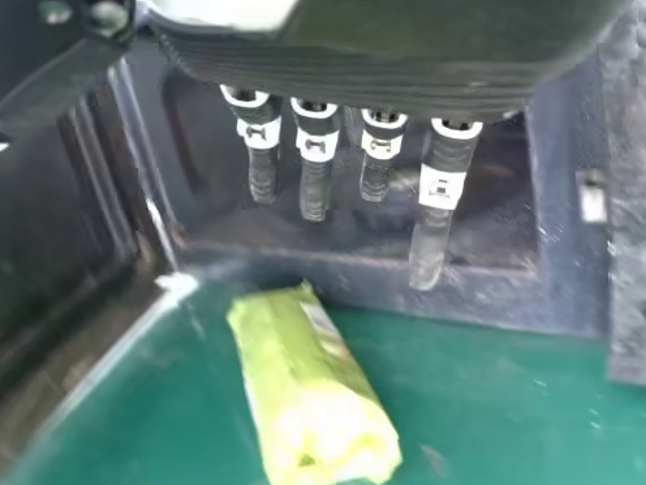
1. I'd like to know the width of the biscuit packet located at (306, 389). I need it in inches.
around 2.1 inches
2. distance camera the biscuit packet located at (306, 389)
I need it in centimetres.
around 18.5 centimetres
